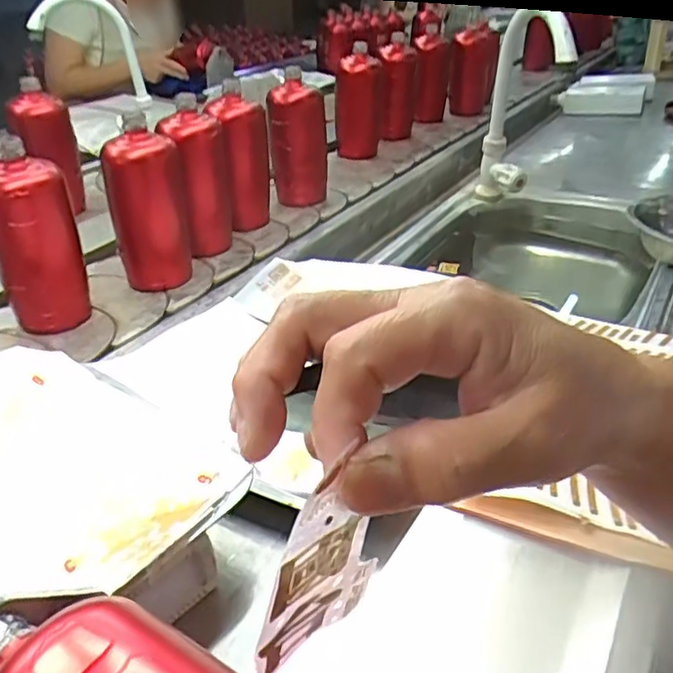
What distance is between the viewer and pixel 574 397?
180mm

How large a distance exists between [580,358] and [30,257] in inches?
23.27

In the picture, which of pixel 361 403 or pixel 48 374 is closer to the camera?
pixel 361 403

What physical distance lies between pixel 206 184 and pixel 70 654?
2.157ft

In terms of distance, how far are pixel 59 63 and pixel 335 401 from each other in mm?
2170

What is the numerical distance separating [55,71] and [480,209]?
1.639 meters

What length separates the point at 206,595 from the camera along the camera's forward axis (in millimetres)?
408

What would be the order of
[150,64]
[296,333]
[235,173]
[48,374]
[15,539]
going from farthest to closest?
[150,64], [235,173], [48,374], [15,539], [296,333]

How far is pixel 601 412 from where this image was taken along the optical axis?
0.186 meters

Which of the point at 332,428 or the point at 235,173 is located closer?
the point at 332,428

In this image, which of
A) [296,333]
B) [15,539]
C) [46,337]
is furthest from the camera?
[46,337]

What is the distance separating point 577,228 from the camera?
1.036 meters

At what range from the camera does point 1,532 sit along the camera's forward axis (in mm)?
400

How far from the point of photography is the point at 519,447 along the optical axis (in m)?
0.171

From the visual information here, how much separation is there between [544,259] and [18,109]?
78.2cm

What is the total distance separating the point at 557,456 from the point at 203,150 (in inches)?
27.28

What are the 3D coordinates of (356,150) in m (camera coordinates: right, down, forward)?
(0.041, -0.385, 1.316)

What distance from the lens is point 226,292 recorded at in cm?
71.7

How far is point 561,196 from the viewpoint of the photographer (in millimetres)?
1062

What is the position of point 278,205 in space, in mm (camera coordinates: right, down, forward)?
(-91, -204, 988)

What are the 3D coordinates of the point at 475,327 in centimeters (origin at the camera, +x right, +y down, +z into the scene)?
(3.9, -0.3, 17.9)

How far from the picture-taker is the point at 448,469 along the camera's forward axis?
6.59 inches

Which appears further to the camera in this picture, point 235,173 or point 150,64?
point 150,64
